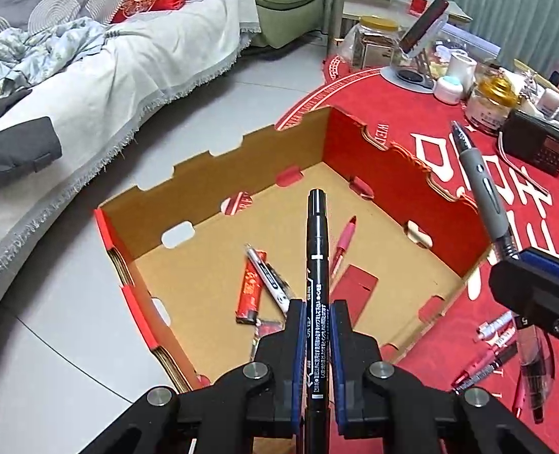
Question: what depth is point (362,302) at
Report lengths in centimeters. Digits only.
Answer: 27.6

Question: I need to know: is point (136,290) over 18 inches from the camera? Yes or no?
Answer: no

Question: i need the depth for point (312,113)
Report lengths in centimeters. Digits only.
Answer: 35.1

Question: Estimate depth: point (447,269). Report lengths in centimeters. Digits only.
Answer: 31.0

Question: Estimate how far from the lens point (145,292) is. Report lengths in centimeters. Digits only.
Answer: 25.9

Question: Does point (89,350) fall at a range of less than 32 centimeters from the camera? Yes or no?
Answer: no

